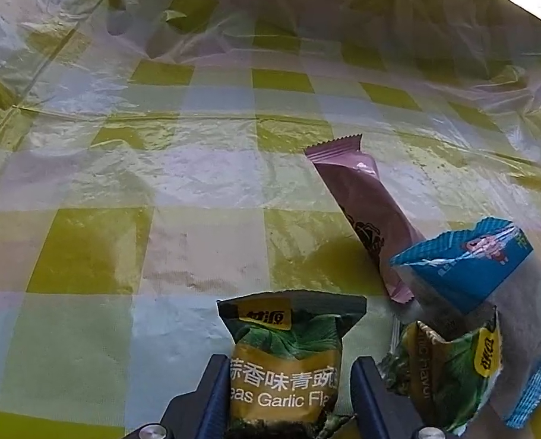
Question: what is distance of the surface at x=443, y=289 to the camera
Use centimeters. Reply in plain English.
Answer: The z-distance from the camera to the surface at x=443, y=289 is 13.1 centimeters.

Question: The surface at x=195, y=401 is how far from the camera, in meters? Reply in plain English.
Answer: Seen from the camera, the surface at x=195, y=401 lies at a depth of 0.086 meters.

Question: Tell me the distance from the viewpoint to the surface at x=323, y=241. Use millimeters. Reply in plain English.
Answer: The camera is separated from the surface at x=323, y=241 by 179 millimeters.

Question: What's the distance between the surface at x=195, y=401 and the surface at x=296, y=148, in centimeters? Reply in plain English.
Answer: The estimated distance from the surface at x=296, y=148 to the surface at x=195, y=401 is 18.7 centimeters.

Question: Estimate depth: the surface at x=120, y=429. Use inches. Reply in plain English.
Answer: The z-distance from the camera to the surface at x=120, y=429 is 4.1 inches.

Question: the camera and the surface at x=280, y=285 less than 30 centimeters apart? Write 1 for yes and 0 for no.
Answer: 1

